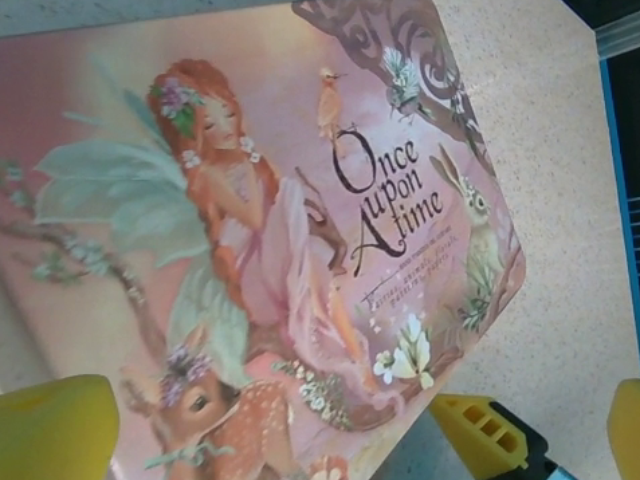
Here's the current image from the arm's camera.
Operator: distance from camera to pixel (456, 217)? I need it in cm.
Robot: 26.3 cm
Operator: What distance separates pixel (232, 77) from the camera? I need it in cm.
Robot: 18.1 cm
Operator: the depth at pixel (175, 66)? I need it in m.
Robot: 0.166 m
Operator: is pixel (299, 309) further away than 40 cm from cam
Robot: nope
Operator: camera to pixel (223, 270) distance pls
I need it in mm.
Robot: 169 mm
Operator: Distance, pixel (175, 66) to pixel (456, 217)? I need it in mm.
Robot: 157 mm
